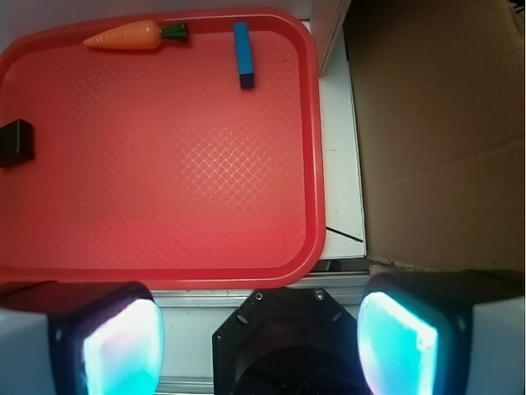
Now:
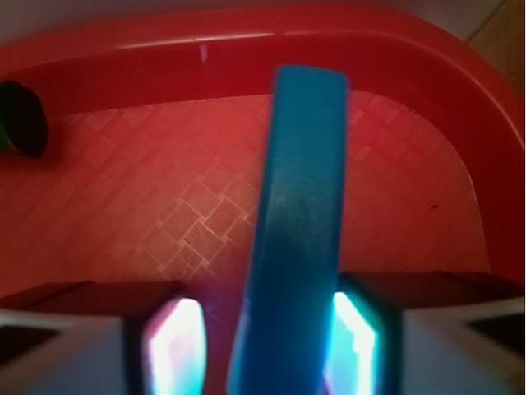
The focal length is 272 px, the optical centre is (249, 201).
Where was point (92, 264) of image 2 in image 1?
[198, 69]
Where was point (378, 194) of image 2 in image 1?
[270, 57]
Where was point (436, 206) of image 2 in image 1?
[285, 61]
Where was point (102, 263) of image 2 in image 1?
[200, 69]
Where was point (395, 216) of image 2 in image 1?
[273, 62]
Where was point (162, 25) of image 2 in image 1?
[219, 12]
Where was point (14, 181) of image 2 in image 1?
[177, 49]
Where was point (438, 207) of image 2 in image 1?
[286, 61]
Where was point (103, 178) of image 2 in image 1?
[201, 50]
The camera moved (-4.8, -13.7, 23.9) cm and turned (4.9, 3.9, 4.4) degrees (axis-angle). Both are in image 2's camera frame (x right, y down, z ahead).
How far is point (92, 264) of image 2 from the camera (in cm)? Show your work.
Match in image 1: (198, 69)
Lens distortion: too large to triangulate
Depth by eye ≈ 7.3 cm
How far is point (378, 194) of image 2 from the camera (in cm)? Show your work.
Match in image 1: (270, 57)
Lens distortion: small
With the camera's turn undone = (270, 57) rotated by (-4.9, -3.9, -4.4) degrees = (241, 85)
Shift in x = 241 - 378 = -137 px
Pixels from centre = 241 - 249 = -8 px
Depth = (focal length * move right - pixels from centre * move ahead) / shift = (272 * (-4.8) - (-8) * 23.9) / (-137) = (-1305.6 - (-191.2)) / (-137) = -1114.4 / (-137) = 8.1 cm
